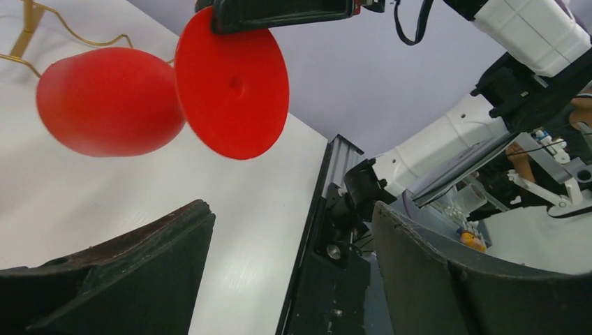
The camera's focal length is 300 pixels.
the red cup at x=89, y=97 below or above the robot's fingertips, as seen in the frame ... above
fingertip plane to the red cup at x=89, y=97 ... 70 mm
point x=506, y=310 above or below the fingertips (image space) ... below
